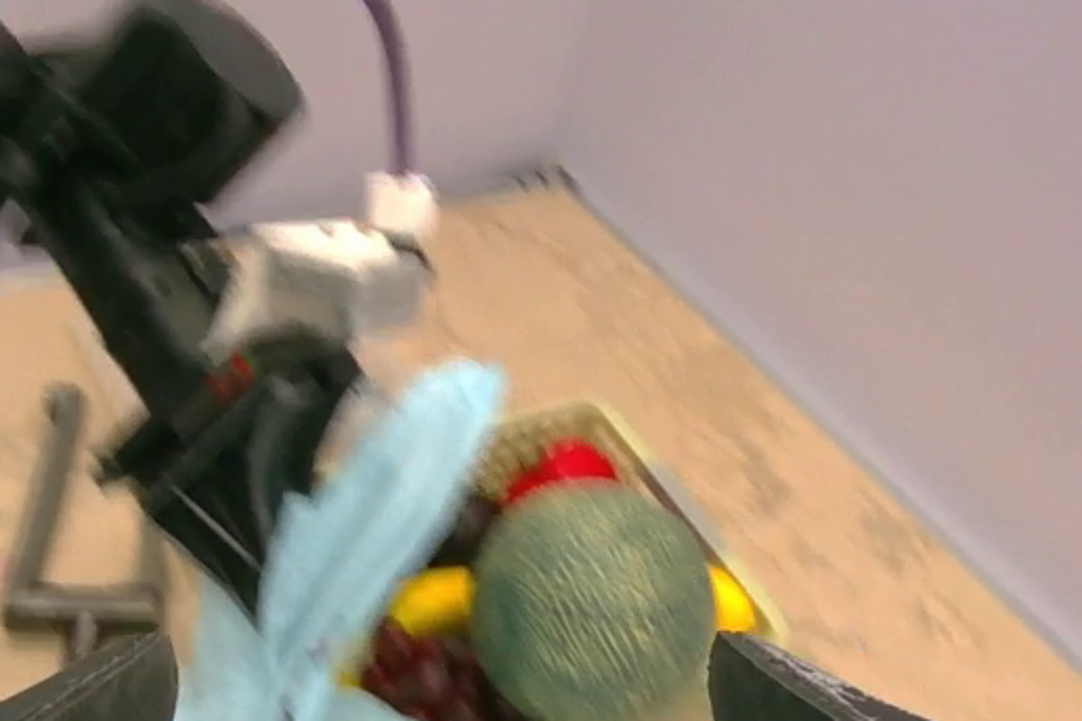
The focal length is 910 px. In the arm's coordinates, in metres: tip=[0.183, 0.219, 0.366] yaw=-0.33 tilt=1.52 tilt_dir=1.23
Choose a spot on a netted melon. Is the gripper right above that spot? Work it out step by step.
Netted melon: at (594, 598)
Going straight down, the gripper lands: below the picture
Gap right in the picture ≈ 0.092 m
Gap up in the picture ≈ 0.140 m
Picture right, in the arm's axes = (cos(yaw), sin(yaw)) = (cos(-0.33), sin(-0.33)) = (0.946, -0.324)
Picture up, in the arm's axes = (-sin(yaw), cos(yaw)) = (0.324, 0.946)
Move = gap right · picture right + gap up · picture up = 0.092 · (0.946, -0.324) + 0.140 · (0.324, 0.946) = (0.132, 0.103) m
Target = tip + move = (0.183, 0.219) + (0.132, 0.103) = (0.315, 0.322) m
Length of the move = √(0.132² + 0.103²) = 0.167 m
Lined up (within 0.02 m)? 0.167 ≥ 0.02, so no
